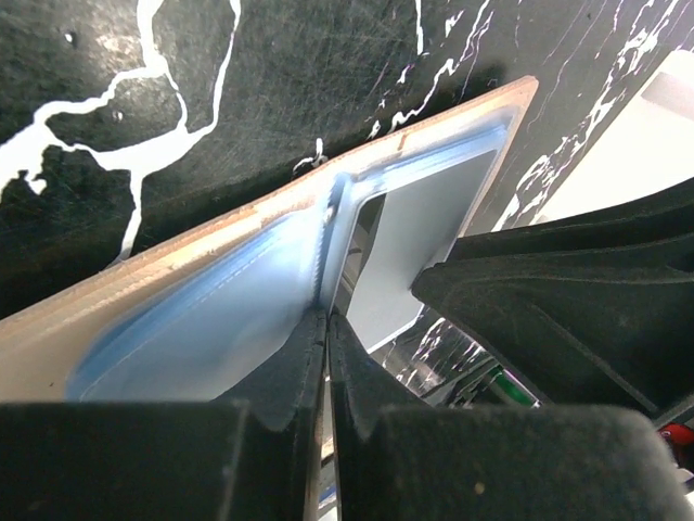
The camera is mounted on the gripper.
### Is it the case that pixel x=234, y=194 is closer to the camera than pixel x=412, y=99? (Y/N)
Y.

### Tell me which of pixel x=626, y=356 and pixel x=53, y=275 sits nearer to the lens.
pixel x=53, y=275

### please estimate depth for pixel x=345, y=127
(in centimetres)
10.6

